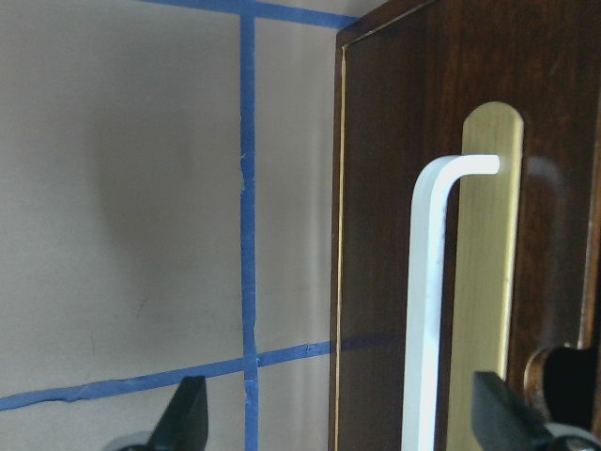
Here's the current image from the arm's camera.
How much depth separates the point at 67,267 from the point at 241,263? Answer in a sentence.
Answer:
Along the optical axis, the point at 241,263 is offset behind the point at 67,267 by 4.2 cm.
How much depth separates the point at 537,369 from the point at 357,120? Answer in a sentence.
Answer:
Along the optical axis, the point at 357,120 is offset behind the point at 537,369 by 12.5 cm.
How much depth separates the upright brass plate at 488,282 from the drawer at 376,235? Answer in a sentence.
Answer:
Along the optical axis, the drawer at 376,235 is offset behind the upright brass plate at 488,282 by 9.5 cm.
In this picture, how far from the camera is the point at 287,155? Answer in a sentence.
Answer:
Judging by eye, the point at 287,155 is 30.7 cm from the camera.
